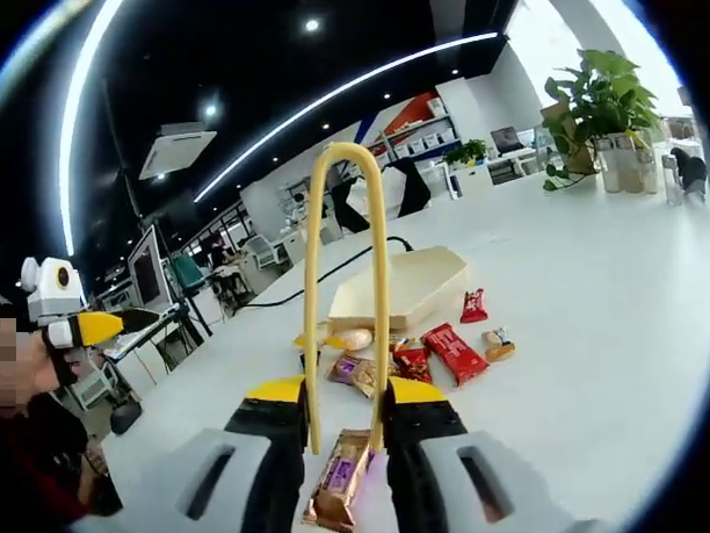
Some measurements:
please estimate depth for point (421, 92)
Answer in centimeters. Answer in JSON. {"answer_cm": 398.4}
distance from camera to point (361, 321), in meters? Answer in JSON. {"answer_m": 0.288}
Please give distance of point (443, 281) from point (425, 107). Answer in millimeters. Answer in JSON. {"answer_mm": 5112}
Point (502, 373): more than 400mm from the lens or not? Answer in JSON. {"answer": false}
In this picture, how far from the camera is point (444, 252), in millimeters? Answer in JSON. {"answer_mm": 370}
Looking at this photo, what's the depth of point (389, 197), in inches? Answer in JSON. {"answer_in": 43.9}
